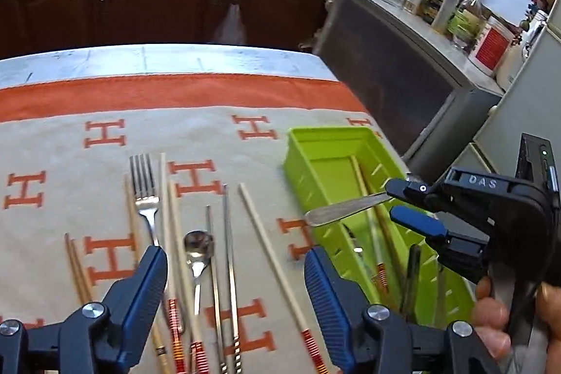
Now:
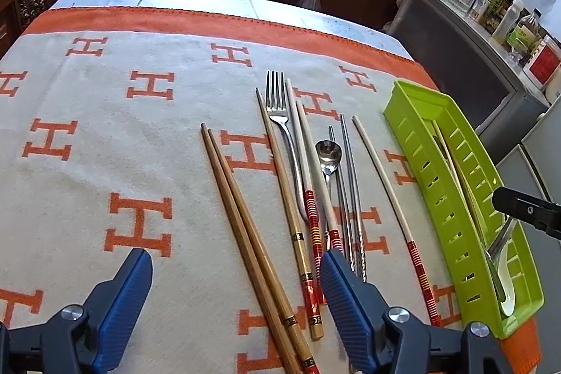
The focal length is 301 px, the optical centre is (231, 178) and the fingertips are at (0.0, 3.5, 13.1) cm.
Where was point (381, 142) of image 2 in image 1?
[276, 209]
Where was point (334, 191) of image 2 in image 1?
[207, 288]
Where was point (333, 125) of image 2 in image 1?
[213, 202]
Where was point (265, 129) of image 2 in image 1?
[130, 227]
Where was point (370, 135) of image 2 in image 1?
[259, 205]
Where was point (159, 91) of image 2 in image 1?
[31, 196]
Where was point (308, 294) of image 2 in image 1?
out of view
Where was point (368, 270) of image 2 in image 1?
out of view
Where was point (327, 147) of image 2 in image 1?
[192, 242]
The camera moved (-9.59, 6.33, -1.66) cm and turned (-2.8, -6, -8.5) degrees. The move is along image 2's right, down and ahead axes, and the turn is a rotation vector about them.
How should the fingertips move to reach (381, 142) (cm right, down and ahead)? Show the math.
Match in image 1: (276, 209)
Lens distortion: too large to triangulate
Depth ≈ 29.9 cm
Right of the camera ≈ 16.5 cm
Down from the camera ≈ -3.9 cm
From the fingertips = (right, down, depth) - fingertips = (16.5, -3.9, 29.9) - (0.0, 3.5, 13.1) = (16.5, -7.4, 16.8) cm
Would closing now pinch that exact spot? no
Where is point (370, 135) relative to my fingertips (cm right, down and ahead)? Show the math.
Match in image 1: (259, 205)
Lens distortion: too large to triangulate
Depth ≈ 30.1 cm
Right of the camera ≈ 15.2 cm
Down from the camera ≈ -4.6 cm
From the fingertips = (right, down, depth) - fingertips = (15.2, -4.6, 30.1) - (0.0, 3.5, 13.1) = (15.2, -8.1, 17.0) cm
Would closing now pinch that exact spot? no
